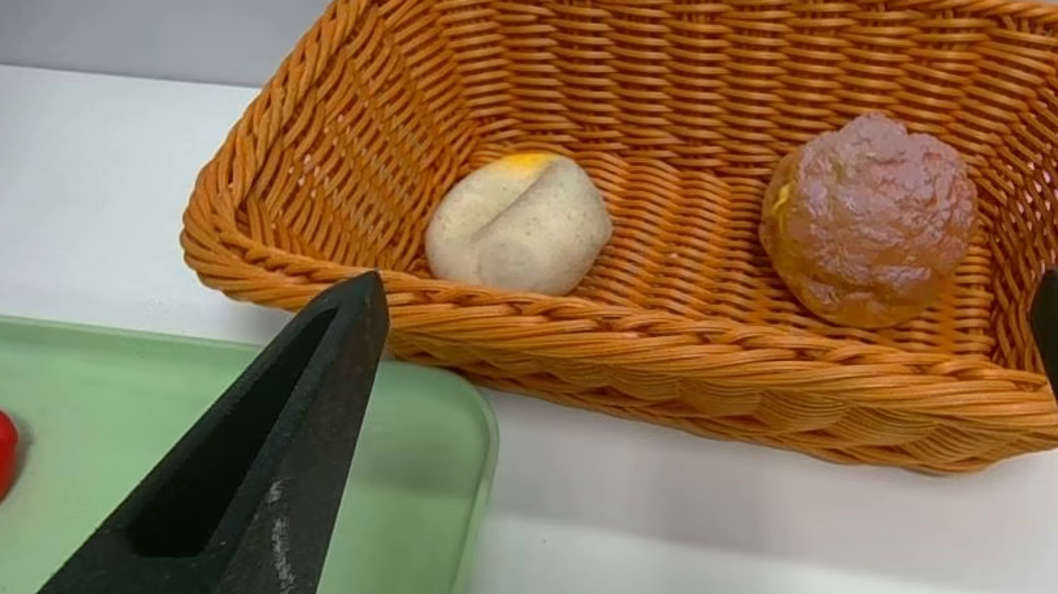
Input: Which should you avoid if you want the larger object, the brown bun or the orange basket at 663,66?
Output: the brown bun
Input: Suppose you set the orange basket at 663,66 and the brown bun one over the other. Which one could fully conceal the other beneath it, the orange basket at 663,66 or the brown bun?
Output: the orange basket
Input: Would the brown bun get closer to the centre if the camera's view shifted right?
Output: yes
